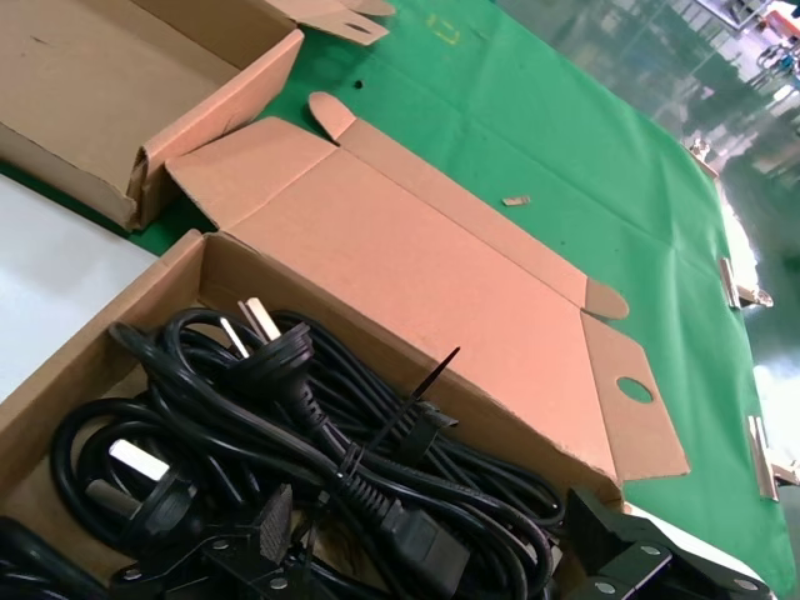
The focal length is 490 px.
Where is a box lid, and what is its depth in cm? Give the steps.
Pixel: (356, 213)
Endpoints: (232, 133), (669, 418)
Size in the image = √((669 − 232)² + (418 − 133)²) = 522 px
Physical size ≈ 32.6 cm
Distance = focal length × physical size ÷ size in the image = 490 × 32.6 ÷ 522 = 30.6 cm
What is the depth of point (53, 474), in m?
0.18
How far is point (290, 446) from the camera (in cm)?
18.0
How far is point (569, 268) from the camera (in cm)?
42.6
